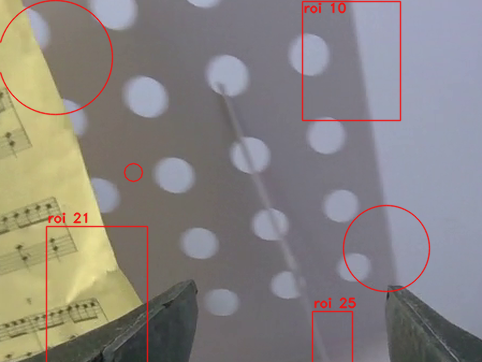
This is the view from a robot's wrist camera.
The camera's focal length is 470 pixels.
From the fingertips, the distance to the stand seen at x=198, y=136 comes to 0.12 m.
